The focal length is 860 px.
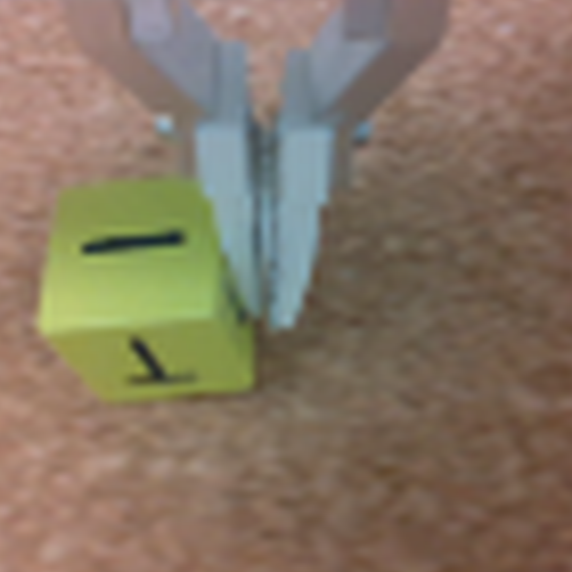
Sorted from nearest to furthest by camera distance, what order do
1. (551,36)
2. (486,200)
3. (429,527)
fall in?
(429,527), (486,200), (551,36)

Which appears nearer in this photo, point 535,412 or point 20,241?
point 535,412

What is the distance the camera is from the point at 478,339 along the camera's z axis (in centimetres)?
18.4

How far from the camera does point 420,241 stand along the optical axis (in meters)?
0.197

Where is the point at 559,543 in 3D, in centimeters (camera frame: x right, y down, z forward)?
(5.1, 4.8, 16.2)

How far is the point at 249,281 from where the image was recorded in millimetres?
240

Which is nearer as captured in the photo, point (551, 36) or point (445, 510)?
point (445, 510)

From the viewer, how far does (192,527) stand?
0.561ft

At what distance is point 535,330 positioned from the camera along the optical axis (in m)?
0.183

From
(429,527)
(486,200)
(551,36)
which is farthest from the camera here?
(551,36)

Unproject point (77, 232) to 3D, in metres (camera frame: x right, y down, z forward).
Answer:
(-0.057, -0.015, 0.234)

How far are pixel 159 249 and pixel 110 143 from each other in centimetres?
3.1

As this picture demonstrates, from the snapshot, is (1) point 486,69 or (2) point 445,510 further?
(1) point 486,69

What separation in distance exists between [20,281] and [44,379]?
1.09 inches

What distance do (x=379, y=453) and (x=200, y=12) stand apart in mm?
137

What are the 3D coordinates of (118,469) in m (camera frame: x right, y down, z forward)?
(-0.035, 0.038, 0.179)

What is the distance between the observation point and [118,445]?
0.595 ft

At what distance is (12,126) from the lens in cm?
23.1

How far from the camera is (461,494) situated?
0.552ft

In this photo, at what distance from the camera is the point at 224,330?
0.753ft

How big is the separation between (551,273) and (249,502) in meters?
0.082
